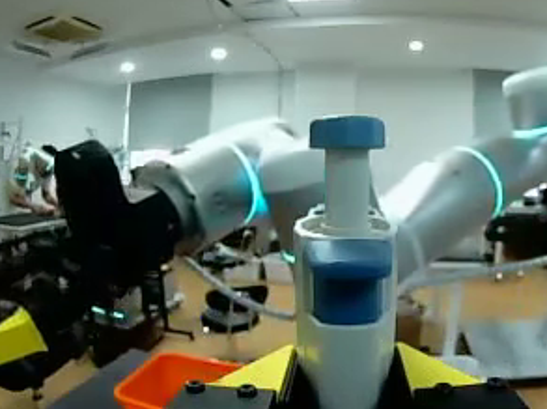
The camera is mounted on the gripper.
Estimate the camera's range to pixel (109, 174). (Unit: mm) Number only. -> 273
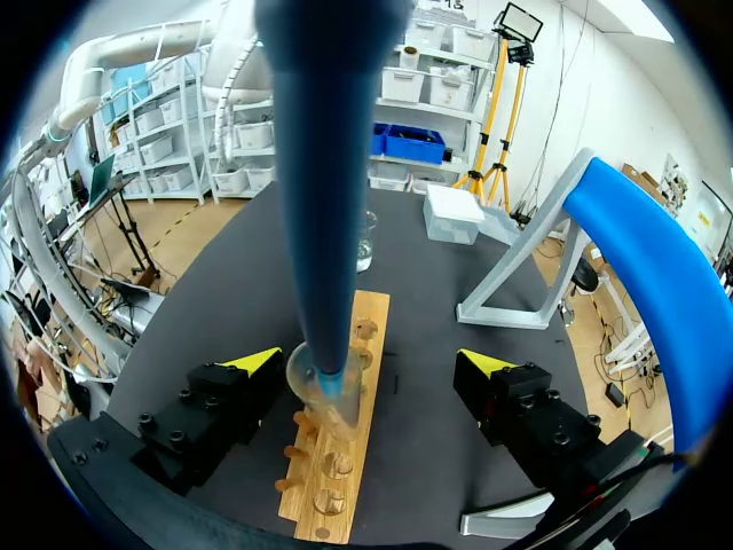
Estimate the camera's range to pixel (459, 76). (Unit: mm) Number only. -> 1053
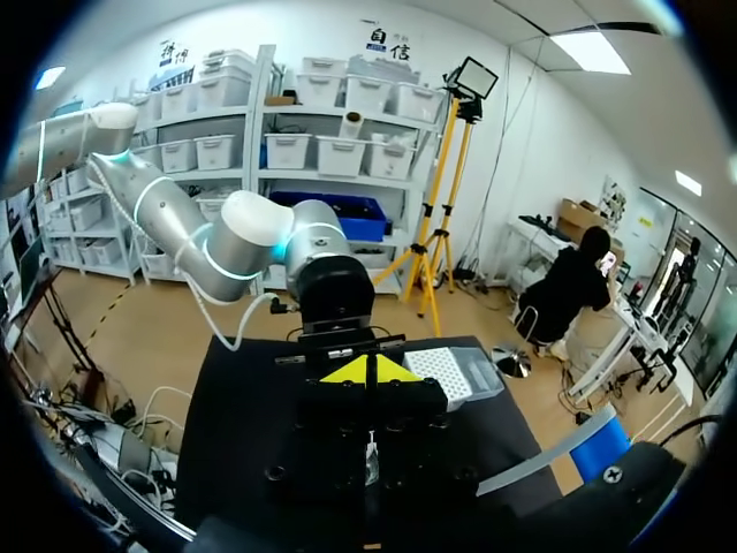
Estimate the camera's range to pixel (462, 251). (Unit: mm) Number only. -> 2449
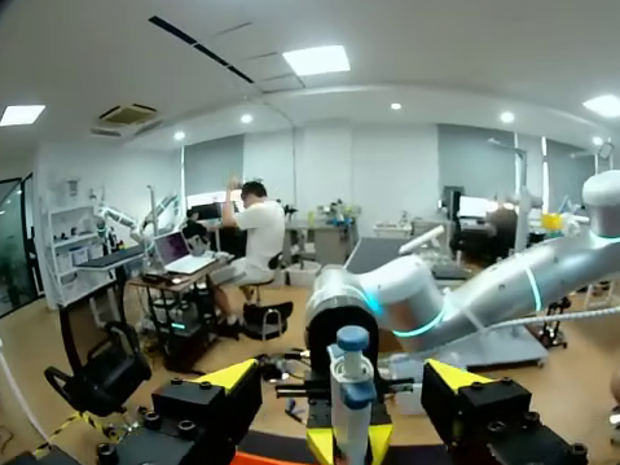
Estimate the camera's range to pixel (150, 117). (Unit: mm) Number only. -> 3392
